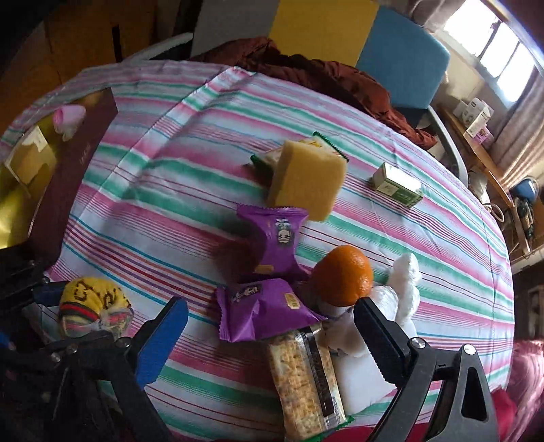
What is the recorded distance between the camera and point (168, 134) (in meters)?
0.23

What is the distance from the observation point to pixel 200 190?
0.19 metres

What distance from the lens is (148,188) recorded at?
0.18 metres

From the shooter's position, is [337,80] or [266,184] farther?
[337,80]

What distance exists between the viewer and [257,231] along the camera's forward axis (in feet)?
0.50

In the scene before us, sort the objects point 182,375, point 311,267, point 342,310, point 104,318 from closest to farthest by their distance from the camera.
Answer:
1. point 104,318
2. point 182,375
3. point 342,310
4. point 311,267

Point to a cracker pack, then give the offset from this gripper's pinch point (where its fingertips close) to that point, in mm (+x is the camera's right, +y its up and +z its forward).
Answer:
(303, 377), offset (21, -60, -8)

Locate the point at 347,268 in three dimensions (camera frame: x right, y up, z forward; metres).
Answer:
(0.056, -0.022, 0.145)

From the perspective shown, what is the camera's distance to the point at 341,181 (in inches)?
6.64

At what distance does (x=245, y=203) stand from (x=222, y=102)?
0.19 metres

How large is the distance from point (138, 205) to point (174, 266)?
0.08 m

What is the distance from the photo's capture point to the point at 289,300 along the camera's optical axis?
0.13m

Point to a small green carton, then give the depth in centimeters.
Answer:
[395,186], 22.8 centimeters

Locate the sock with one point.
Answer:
(92, 302)

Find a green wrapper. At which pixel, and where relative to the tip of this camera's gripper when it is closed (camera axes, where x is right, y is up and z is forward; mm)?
[261,164], offset (-11, 115, 83)

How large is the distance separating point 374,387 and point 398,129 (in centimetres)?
47.6

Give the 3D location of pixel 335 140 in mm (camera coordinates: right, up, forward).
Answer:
(94, 143, 273)

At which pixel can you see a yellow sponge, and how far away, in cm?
(306, 179), 16.1 cm

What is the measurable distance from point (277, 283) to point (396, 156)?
1.043ft

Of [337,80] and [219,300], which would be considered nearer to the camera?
[219,300]

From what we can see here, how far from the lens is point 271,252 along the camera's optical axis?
149 mm

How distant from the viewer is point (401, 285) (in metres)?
0.16

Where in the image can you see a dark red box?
(68, 170)
